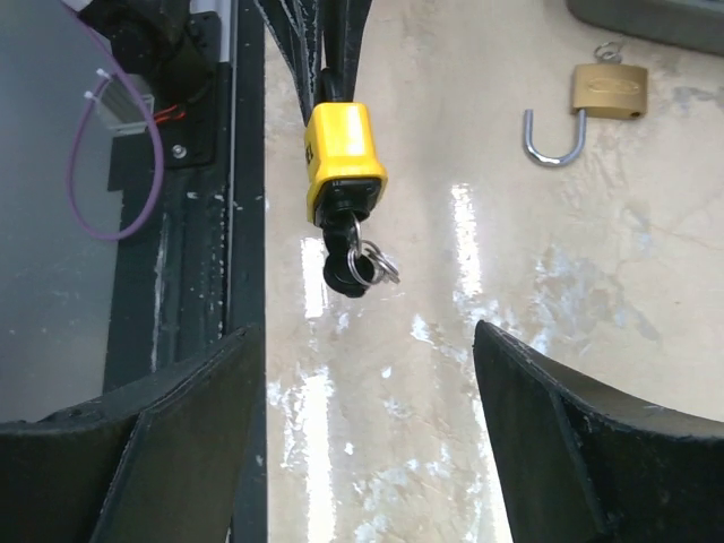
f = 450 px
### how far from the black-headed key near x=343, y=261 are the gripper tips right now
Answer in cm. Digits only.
4.1

